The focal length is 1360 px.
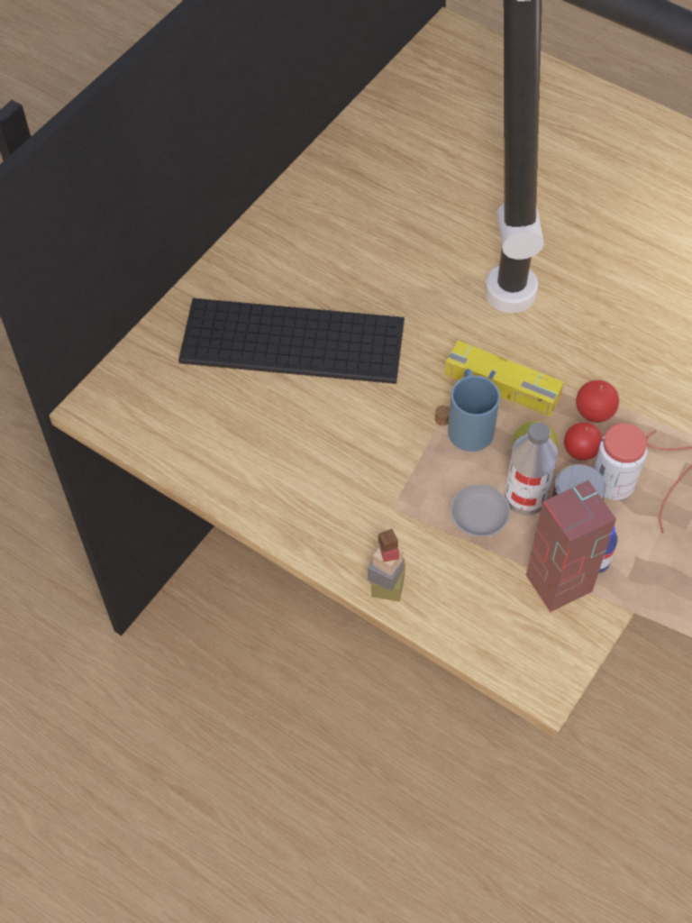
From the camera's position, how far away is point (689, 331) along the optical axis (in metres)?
2.256

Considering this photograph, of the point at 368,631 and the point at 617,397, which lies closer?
the point at 617,397

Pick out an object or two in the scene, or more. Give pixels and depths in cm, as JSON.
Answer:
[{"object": "cylinder", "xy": [441, 415], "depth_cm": 214.2}, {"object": "mug", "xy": [477, 402], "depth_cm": 214.1}]

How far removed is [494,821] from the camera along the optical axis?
2.660 meters

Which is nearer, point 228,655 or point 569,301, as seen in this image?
point 569,301

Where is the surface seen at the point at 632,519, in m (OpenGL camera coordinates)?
(0.436, -0.088, -2.067)

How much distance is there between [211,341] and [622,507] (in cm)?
71.2

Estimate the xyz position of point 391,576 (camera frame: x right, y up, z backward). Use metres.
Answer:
(0.064, -0.163, -1.928)

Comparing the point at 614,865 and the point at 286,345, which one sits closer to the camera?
the point at 286,345

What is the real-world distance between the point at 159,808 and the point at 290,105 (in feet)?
4.482

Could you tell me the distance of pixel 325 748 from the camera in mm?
2741

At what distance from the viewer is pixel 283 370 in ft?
7.236

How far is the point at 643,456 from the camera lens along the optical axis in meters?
2.006

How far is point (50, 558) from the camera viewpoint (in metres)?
2.974

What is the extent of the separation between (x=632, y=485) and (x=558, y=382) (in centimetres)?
21.1

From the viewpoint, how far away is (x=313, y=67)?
2.350m

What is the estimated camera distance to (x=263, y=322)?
225.1 centimetres

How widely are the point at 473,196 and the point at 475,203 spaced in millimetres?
17
